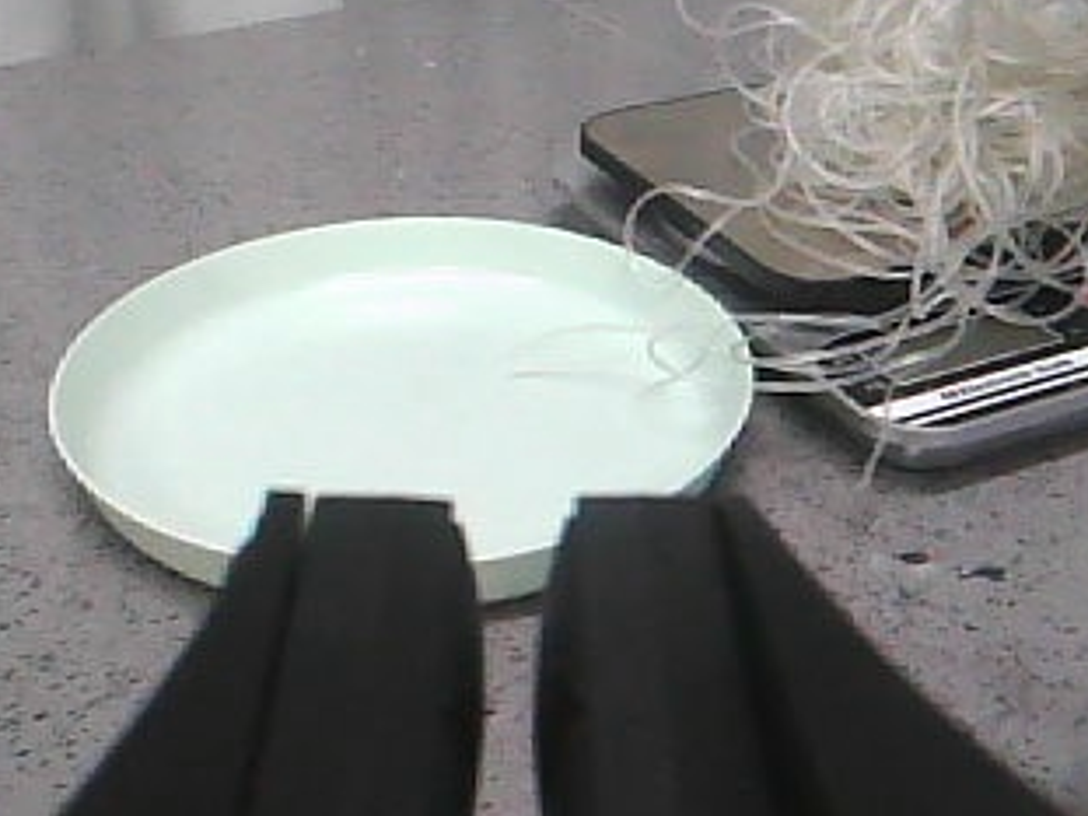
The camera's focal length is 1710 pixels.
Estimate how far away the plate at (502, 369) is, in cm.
45.6
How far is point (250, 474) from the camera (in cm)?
44.2
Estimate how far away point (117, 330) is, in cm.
48.8
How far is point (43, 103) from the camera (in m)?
0.722
